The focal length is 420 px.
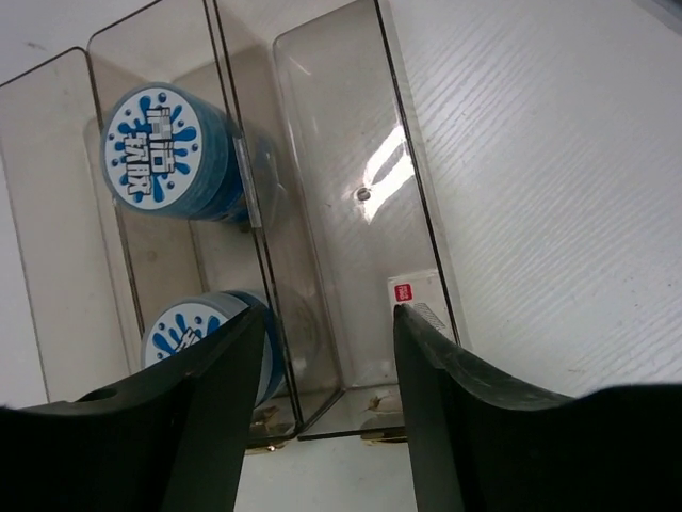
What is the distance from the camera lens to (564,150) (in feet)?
0.693

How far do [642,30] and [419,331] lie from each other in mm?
202

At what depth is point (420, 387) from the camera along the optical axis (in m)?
0.077

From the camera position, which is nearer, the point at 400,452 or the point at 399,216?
the point at 400,452

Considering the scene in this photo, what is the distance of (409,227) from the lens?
23.5 centimetres

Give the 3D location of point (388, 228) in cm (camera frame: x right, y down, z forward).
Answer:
(2.6, -1.7, 23.9)

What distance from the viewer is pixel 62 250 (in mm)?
319

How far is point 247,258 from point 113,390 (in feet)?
0.636

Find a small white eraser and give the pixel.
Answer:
(416, 299)

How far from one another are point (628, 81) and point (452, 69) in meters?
0.085

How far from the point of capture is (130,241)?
223mm

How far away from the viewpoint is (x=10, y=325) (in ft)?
1.104

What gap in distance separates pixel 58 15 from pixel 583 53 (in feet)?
1.207

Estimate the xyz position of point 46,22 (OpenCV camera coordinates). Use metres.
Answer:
(-0.231, -0.184, 0.325)

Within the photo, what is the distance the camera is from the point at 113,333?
11.92 inches

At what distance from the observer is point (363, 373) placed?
0.244 m

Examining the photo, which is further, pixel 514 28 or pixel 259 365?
pixel 514 28

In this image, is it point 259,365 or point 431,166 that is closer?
point 259,365
